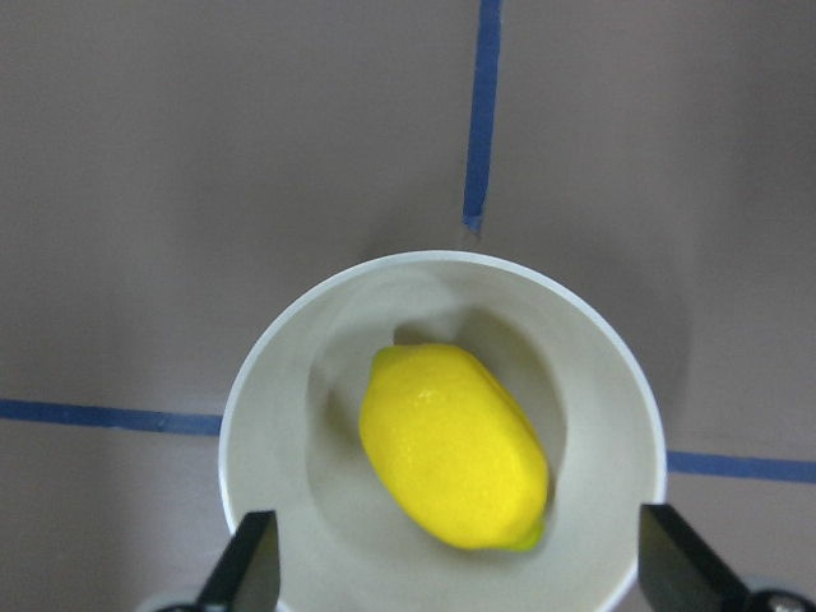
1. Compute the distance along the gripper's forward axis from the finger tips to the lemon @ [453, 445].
The lemon @ [453, 445]: 5.1 centimetres.
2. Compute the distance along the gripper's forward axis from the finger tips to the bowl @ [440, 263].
The bowl @ [440, 263]: 4.1 centimetres.
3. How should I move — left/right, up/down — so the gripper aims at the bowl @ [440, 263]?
Move 0.2 centimetres to the left and 6.7 centimetres up to align with the bowl @ [440, 263].
